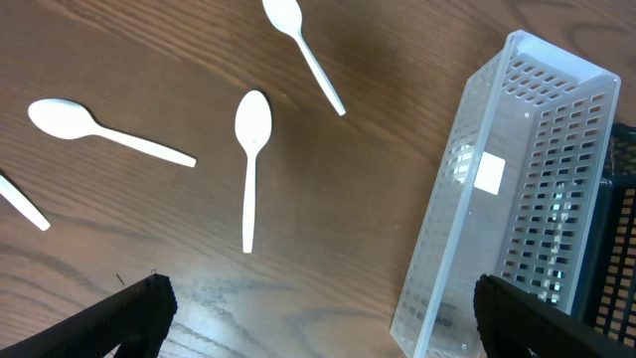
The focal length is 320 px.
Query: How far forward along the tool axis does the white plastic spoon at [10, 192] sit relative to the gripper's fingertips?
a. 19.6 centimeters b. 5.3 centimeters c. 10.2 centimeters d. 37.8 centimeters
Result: a
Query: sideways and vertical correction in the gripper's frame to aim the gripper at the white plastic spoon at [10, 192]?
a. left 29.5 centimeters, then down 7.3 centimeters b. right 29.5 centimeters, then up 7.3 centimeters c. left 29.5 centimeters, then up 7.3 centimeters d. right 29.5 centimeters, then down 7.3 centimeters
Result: a
